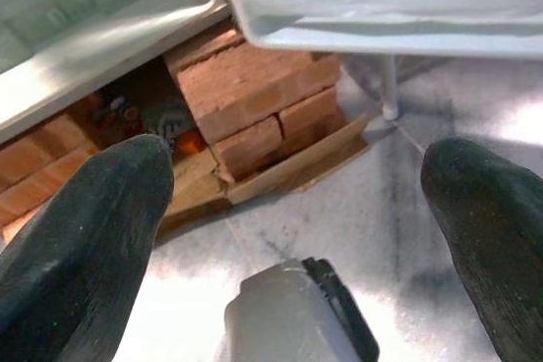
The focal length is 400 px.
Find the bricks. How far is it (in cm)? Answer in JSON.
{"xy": [254, 93], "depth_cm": 52.4}
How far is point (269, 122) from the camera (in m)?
0.574
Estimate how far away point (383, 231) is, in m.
0.602
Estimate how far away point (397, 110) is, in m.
0.690
